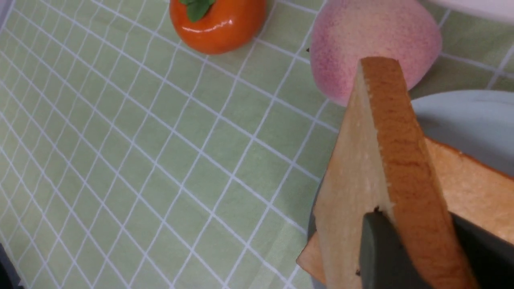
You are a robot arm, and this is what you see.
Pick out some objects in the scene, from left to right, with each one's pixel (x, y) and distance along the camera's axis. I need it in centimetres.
- orange persimmon: [207, 27]; 31.4 cm
- pink peach: [344, 32]; 21.7 cm
- gray plate: [479, 124]; 22.7 cm

